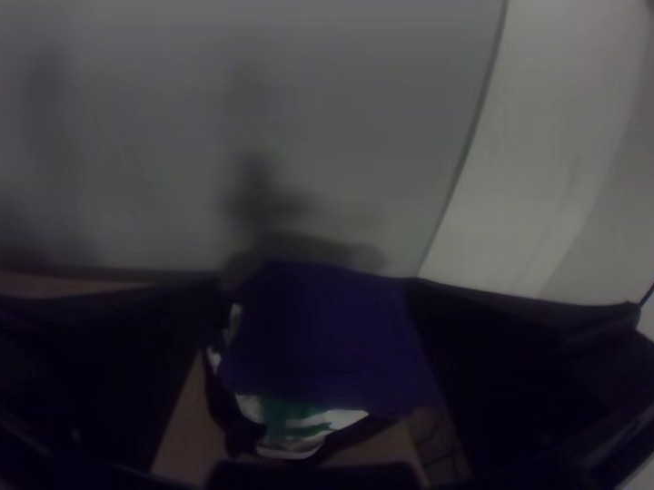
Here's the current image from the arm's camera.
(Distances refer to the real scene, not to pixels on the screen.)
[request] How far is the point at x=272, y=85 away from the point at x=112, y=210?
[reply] around 454 mm
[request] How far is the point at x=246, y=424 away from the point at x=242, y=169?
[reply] around 476 mm
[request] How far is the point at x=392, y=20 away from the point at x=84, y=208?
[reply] around 783 mm
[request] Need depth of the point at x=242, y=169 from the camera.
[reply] around 611 mm
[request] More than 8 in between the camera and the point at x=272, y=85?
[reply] yes
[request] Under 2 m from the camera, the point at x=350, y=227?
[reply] yes
